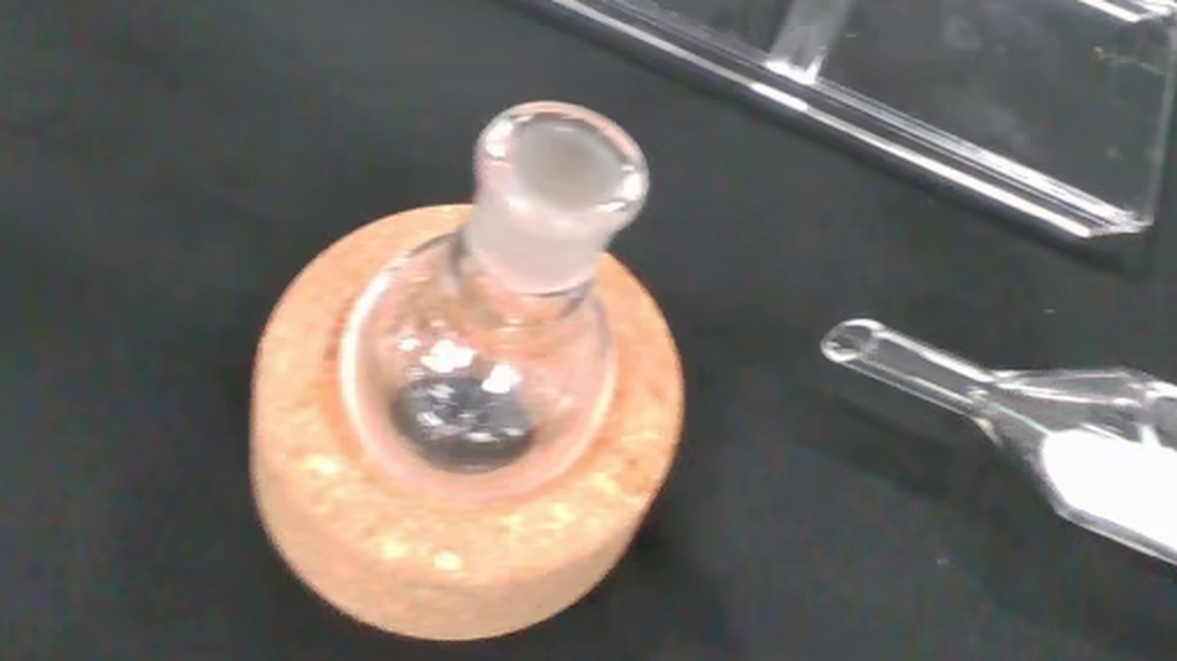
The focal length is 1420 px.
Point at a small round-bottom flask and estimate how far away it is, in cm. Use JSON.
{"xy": [468, 394], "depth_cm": 24.7}
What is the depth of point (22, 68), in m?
0.314
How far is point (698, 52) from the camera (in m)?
0.368
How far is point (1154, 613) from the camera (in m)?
0.300
